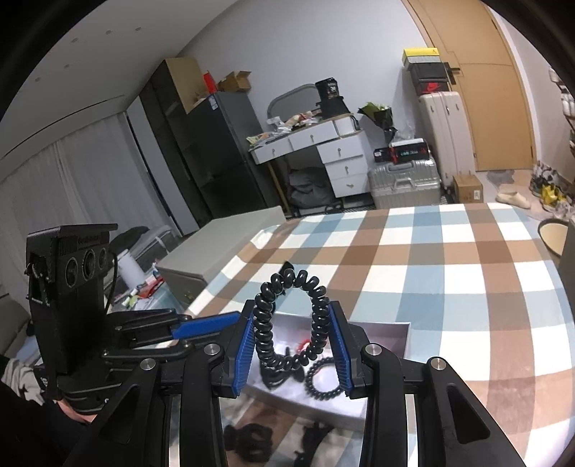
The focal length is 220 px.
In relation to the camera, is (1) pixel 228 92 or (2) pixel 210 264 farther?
(1) pixel 228 92

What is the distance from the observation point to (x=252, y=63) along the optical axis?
168.2 centimetres

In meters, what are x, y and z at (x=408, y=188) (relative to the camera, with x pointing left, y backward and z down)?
(-0.717, -1.223, -0.381)

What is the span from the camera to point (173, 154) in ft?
7.518

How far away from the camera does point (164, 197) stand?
2.801 meters

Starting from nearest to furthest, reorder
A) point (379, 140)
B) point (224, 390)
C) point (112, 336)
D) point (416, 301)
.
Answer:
point (224, 390), point (112, 336), point (416, 301), point (379, 140)

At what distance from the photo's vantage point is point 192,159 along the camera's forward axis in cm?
221.5

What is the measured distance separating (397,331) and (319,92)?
1.737 meters

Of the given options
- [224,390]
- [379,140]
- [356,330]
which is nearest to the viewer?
[224,390]

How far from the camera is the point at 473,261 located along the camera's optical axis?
262 mm

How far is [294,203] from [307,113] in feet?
2.789

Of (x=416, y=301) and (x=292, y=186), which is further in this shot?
(x=292, y=186)

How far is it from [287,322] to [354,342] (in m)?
0.184

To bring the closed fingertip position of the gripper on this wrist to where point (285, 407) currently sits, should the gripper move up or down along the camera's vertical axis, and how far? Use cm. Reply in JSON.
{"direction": "down", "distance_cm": 11.7}

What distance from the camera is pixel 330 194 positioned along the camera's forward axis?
187.5cm

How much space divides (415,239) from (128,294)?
1.188 meters

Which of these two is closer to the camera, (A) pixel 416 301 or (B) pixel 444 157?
(A) pixel 416 301

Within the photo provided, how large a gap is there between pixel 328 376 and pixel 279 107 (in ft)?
7.368

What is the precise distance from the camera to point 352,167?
1.570m

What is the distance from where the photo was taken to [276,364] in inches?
4.38

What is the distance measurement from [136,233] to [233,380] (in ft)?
7.987

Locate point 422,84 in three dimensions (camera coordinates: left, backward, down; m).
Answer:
(-0.891, -1.018, -1.141)

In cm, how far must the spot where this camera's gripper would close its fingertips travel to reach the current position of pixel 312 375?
14.7

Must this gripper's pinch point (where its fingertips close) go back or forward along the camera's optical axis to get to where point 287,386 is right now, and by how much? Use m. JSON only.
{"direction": "forward", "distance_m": 0.098}

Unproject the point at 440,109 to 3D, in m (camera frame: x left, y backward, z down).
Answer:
(-0.945, -0.975, -0.900)

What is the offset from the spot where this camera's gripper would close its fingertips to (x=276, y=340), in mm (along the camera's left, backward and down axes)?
(25, -160, 90)

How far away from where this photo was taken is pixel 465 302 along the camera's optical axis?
0.218 metres
